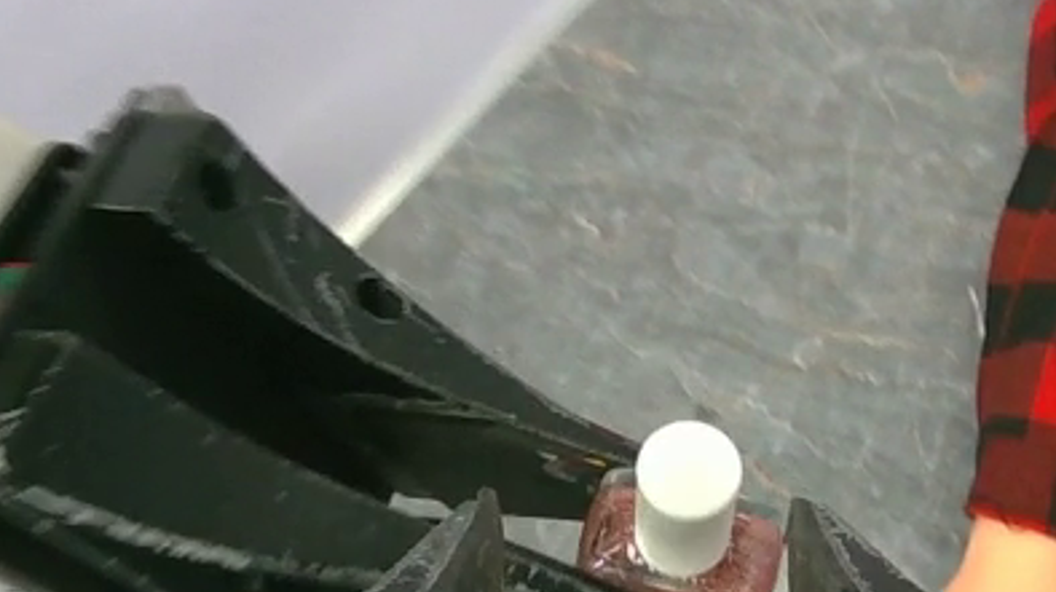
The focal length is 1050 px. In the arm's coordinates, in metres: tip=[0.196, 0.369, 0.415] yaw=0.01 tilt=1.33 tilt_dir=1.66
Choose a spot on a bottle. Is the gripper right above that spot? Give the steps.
Bottle: pixel (674, 537)
Where the gripper would land: (673, 546)
Offset right in the image: about -0.001 m
Offset up in the image: about 0.001 m
Image right, in the arm's axes = (cos(yaw), sin(yaw)) = (cos(0.01), sin(0.01)) = (1.000, 0.010)
Image up, in the arm's axes = (-sin(yaw), cos(yaw)) = (-0.010, 1.000)
Move = offset right * image right + offset up * image up = -0.001 * (1.000, 0.010) + 0.001 * (-0.010, 1.000) = (-0.001, 0.001) m
Goal = tip + move = (0.196, 0.369) + (-0.001, 0.001) = (0.195, 0.370) m
Length of the move = sqrt((-0.001)^2 + 0.001^2) = 0.001 m
Lined up (within 0.02 m)? 0.001 < 0.02, so yes
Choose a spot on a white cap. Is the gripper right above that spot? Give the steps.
White cap: pixel (684, 467)
Where the gripper would land: (673, 546)
Offset right in the image: about 0.005 m
Offset up in the image: about 0.008 m
Image right, in the arm's axes = (cos(yaw), sin(yaw)) = (cos(0.01), sin(0.01)) = (1.000, 0.010)
Image up, in the arm's axes = (-sin(yaw), cos(yaw)) = (-0.010, 1.000)
Move = offset right * image right + offset up * image up = 0.005 * (1.000, 0.010) + 0.008 * (-0.010, 1.000) = (0.005, 0.008) m
Goal = tip + move = (0.196, 0.369) + (0.005, 0.008) = (0.201, 0.377) m
Length of the move = sqrt(0.005^2 + 0.008^2) = 0.009 m
Lined up (within 0.02 m)? 0.009 < 0.02, so yes
